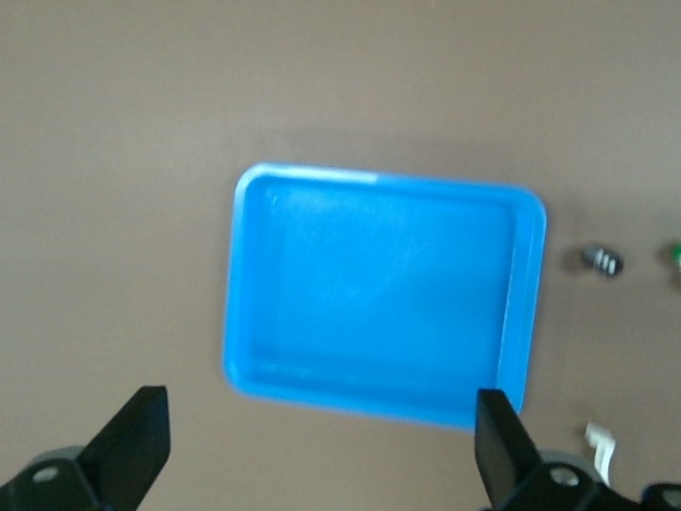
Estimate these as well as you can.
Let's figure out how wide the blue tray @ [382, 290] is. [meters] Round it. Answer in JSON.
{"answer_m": 0.33}
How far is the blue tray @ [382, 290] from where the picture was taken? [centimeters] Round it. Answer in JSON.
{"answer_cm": 59}
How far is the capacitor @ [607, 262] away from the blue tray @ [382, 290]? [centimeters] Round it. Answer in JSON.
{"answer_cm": 24}
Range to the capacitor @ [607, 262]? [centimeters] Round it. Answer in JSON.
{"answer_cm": 52}
